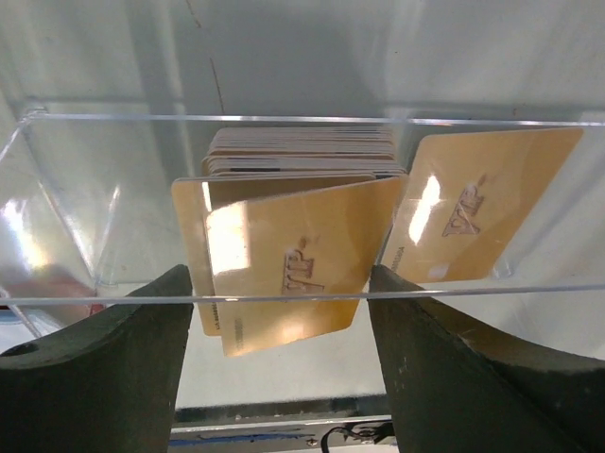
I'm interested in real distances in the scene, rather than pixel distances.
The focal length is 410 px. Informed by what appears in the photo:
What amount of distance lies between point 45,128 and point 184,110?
1.63 inches

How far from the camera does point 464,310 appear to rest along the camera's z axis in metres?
0.231

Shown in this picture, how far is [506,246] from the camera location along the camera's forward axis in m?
0.177

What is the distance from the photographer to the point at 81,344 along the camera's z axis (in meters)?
0.076

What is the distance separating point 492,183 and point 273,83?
85 millimetres

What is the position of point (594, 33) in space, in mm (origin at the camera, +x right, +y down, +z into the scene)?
(79, -52, 113)

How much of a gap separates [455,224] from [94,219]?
0.136m

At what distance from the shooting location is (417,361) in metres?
0.099

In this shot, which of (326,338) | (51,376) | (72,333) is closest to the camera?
(51,376)

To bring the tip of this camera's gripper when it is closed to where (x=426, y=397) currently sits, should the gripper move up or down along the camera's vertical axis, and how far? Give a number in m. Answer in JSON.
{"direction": "down", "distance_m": 0.021}

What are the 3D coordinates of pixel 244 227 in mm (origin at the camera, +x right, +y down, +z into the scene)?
(-17, 0, 114)

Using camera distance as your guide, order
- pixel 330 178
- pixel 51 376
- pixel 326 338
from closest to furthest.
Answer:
1. pixel 51 376
2. pixel 330 178
3. pixel 326 338

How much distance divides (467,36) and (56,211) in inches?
5.61

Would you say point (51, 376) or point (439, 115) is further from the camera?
point (439, 115)

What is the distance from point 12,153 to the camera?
0.393 ft

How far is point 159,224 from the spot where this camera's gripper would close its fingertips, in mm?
49

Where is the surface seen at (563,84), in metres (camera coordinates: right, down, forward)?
(0.078, -0.042, 0.124)

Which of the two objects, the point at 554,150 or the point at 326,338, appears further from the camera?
the point at 326,338

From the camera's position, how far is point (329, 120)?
123mm

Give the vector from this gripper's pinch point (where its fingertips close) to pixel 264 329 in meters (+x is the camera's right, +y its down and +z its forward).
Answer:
(-0.006, 0.021, 0.003)

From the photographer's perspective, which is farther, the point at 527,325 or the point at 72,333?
the point at 527,325

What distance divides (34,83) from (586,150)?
0.174 metres

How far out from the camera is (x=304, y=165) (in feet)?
0.360

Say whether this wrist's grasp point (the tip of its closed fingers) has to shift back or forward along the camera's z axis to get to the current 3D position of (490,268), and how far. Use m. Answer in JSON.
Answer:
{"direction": "forward", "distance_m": 0.041}

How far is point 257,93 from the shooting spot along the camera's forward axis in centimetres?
11.5

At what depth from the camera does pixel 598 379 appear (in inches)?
1.78
